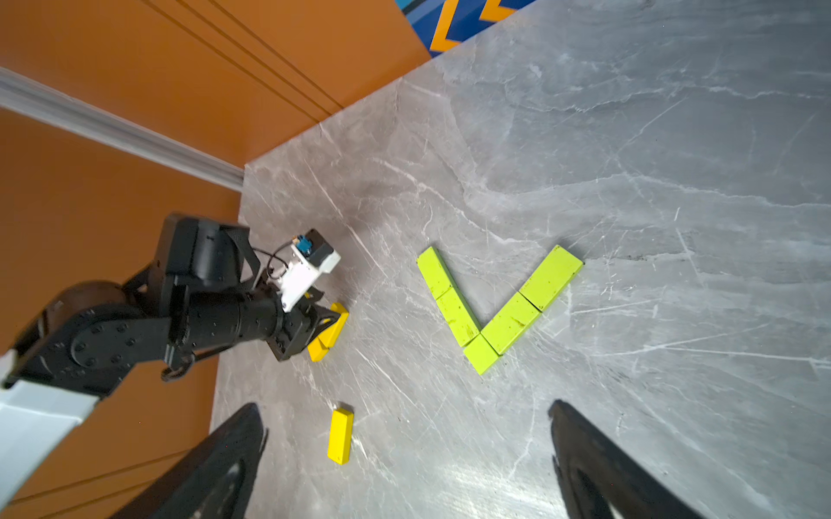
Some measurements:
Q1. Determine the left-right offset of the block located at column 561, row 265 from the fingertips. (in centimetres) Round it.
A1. 15 centimetres right

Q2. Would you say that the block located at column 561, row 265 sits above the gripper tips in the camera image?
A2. yes

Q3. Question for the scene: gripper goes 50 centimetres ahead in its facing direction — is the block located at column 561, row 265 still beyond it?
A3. no

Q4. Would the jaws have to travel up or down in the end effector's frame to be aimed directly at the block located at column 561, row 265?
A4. down

